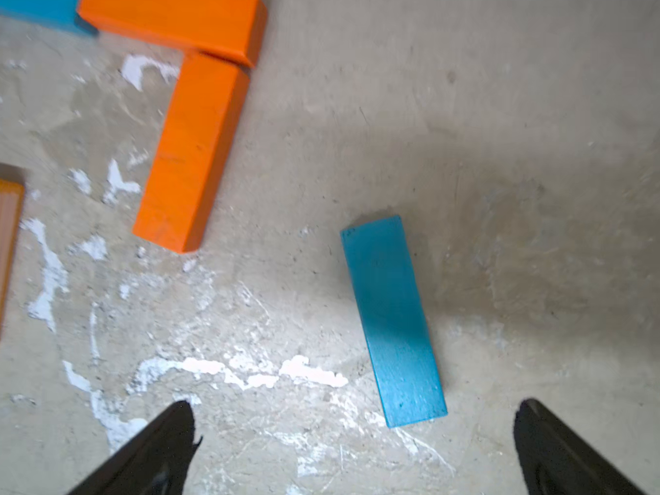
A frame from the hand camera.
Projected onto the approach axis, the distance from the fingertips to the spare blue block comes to 2.3 in.
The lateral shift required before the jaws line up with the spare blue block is 0.7 in right.
